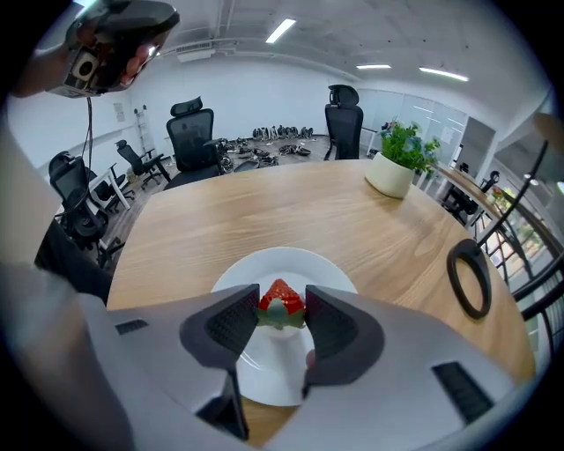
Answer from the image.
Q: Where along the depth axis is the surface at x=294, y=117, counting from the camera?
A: about 4091 mm
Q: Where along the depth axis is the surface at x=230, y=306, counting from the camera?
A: about 66 mm
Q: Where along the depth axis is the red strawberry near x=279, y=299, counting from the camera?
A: about 96 mm
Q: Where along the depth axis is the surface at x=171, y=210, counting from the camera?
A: about 228 mm
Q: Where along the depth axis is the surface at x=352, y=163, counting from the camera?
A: about 421 mm
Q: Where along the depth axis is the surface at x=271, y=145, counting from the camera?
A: about 3617 mm
